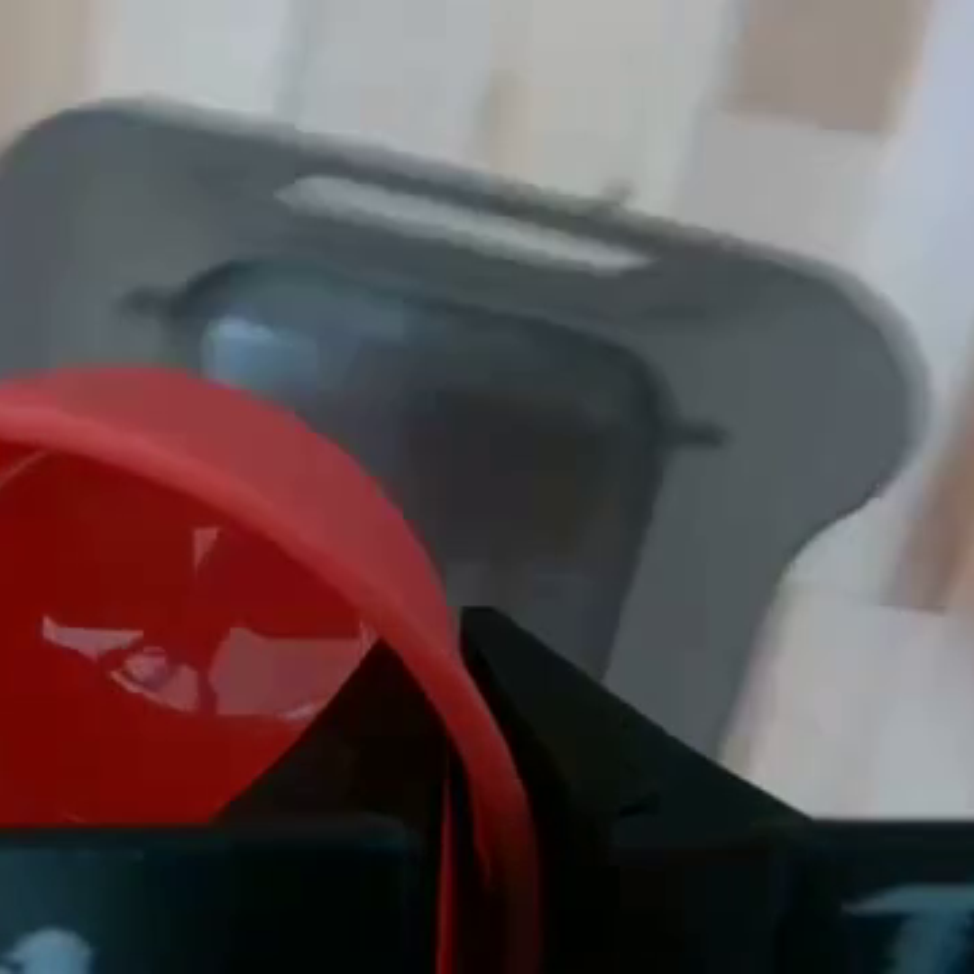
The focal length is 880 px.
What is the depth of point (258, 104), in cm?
19.5
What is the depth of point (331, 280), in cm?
19.9
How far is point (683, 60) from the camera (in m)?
0.189
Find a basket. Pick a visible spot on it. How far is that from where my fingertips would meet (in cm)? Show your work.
Where the fingertips would meet: at (449, 649), depth ≈ 11.0 cm
Basket: at (577, 407), depth ≈ 20.0 cm
Forward = object depth - fingertip depth = 20.0 - 11.0 = 9.0 cm
Right of the fingertips ≈ 3.8 cm
Down from the fingertips ≈ -3.9 cm
Total distance = sqrt(forward^2 + right^2 + down^2) = sqrt(9.0^2 + 3.8^2 + (-3.9)^2) = 10.5 cm
